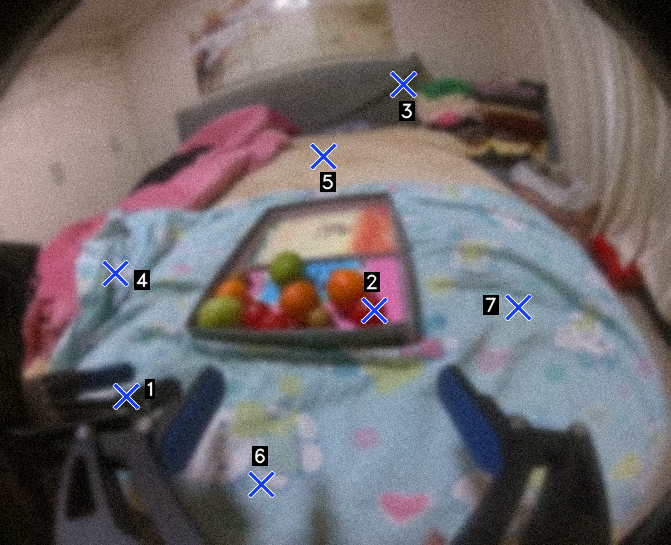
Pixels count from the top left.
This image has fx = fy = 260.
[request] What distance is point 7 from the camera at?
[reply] 22.3cm
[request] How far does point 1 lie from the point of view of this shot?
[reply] 10.3cm
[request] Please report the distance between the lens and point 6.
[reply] 14.5cm
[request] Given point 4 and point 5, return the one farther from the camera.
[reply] point 5
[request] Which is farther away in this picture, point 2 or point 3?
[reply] point 3
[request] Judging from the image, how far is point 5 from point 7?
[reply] 92.3cm
